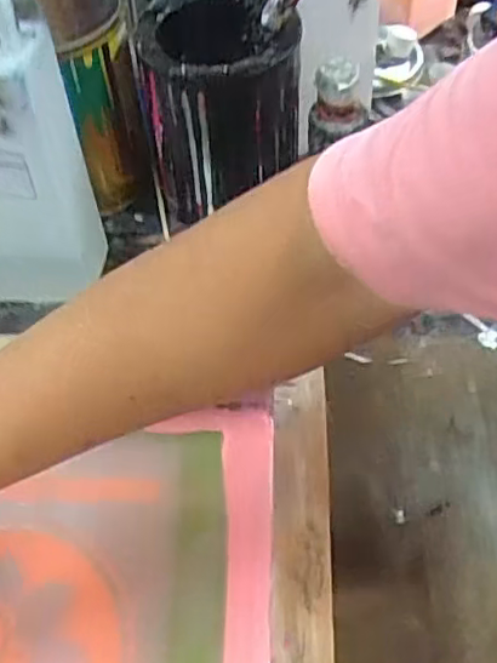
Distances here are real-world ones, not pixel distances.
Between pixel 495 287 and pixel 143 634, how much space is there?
24.4 centimetres

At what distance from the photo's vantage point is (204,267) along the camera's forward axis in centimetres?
31.9

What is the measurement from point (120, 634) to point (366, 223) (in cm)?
24.2

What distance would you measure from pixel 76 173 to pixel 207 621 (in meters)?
0.290

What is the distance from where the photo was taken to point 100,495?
43.9 cm

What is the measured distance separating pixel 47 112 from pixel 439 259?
0.277 m

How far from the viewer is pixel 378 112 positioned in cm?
68.0

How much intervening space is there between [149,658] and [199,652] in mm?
25

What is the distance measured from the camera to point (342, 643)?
0.526 metres

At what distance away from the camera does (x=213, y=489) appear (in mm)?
440

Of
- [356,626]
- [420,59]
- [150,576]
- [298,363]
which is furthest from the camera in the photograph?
[420,59]

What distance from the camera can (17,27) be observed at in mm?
413

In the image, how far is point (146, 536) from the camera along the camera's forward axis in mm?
422

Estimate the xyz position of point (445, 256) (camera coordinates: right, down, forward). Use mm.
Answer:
(72, -28, 277)

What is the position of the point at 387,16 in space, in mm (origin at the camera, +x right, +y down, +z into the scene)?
(143, -325, 766)

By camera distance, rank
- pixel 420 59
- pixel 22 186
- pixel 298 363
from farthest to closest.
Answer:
pixel 420 59, pixel 22 186, pixel 298 363

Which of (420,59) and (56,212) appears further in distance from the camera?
(420,59)

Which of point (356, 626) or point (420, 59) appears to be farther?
point (420, 59)

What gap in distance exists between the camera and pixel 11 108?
420 millimetres

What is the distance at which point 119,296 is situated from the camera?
0.328 m

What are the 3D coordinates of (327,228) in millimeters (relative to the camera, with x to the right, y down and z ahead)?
(32, -41, 299)

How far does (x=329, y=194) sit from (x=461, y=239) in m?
0.056
